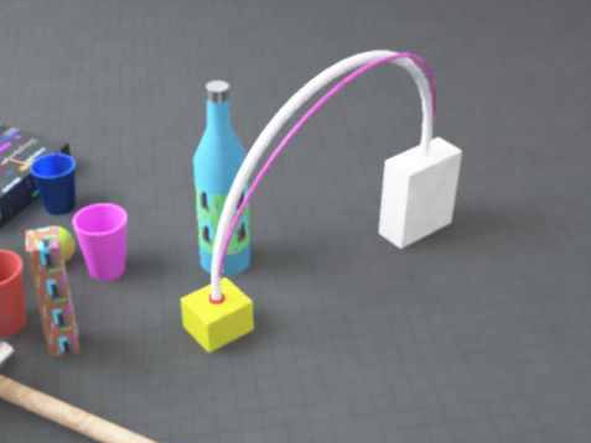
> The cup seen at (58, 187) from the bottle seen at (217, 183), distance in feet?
1.1
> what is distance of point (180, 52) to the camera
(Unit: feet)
6.3
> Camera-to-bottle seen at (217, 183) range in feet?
4.0
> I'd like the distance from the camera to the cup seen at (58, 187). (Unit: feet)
4.6
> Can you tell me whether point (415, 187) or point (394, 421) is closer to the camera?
point (394, 421)
